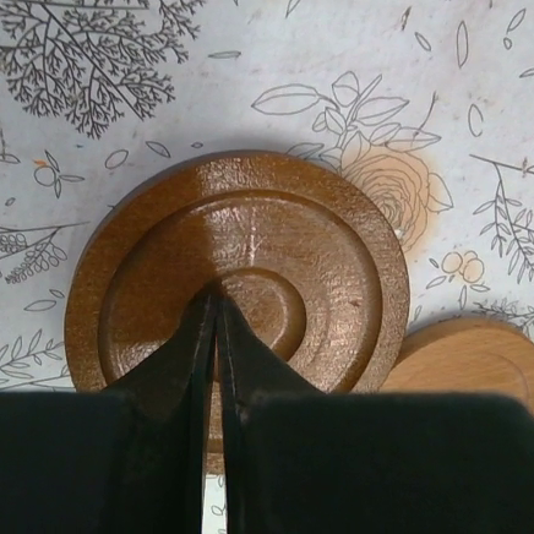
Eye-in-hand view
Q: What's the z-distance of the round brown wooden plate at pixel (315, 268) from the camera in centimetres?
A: Approx. 14.9 centimeters
